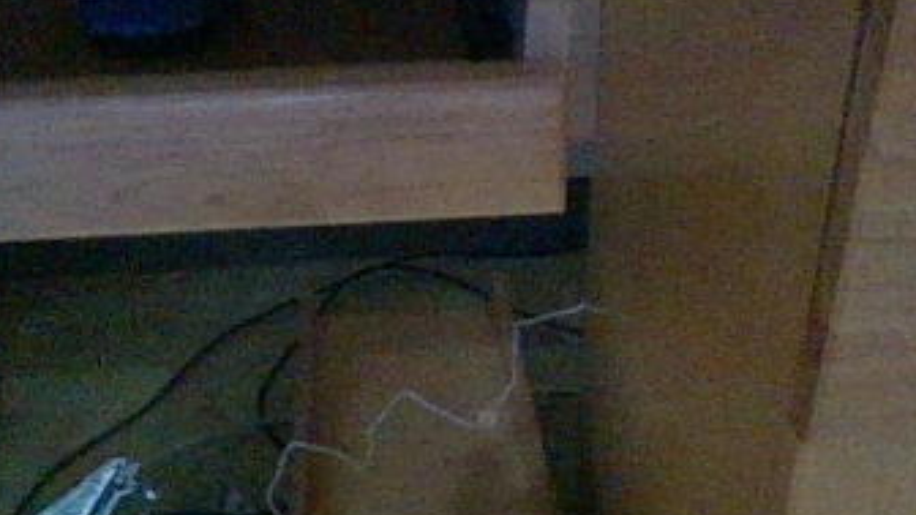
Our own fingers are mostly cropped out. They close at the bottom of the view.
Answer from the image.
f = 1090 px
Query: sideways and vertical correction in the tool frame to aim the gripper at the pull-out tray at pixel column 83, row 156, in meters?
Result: Left by 0.135 meters / down by 0.070 meters.
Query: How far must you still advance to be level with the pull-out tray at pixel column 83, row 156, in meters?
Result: Roughly 0.230 meters.
